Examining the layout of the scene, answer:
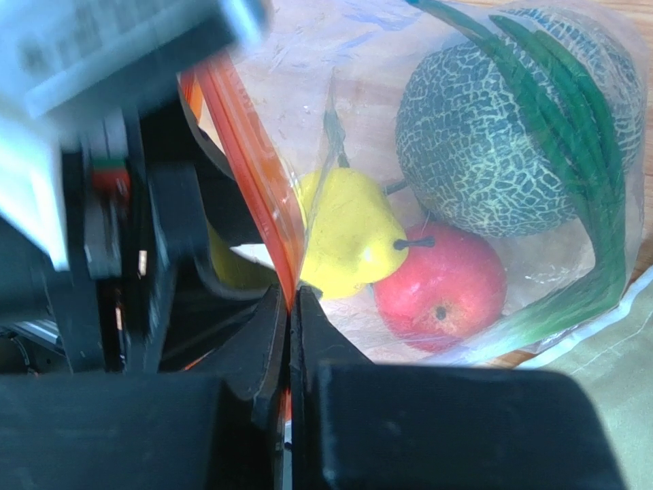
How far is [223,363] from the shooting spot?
3.23 inches

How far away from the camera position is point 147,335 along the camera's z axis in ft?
0.410

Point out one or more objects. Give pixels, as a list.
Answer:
- grey-green leafy ball [503,133]

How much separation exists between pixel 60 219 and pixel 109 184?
1.6 centimetres

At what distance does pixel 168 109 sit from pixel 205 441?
0.391 feet

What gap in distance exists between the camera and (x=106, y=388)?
0.032 meters

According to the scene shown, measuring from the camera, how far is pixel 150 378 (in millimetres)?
34

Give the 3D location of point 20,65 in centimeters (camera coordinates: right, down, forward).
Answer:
(-5.1, -3.0, 6.9)

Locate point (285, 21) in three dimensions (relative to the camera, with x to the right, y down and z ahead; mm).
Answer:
(-33, -175, 340)

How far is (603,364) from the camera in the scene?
27.6cm

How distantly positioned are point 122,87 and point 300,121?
0.927 feet

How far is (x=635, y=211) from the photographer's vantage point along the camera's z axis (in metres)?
0.293

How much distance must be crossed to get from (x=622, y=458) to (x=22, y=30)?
0.303 meters

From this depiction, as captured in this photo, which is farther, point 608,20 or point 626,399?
point 608,20

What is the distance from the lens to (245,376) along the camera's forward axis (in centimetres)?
7.5

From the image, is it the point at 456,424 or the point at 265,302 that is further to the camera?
the point at 265,302

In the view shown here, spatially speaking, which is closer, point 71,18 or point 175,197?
point 71,18

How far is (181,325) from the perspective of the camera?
14.7cm
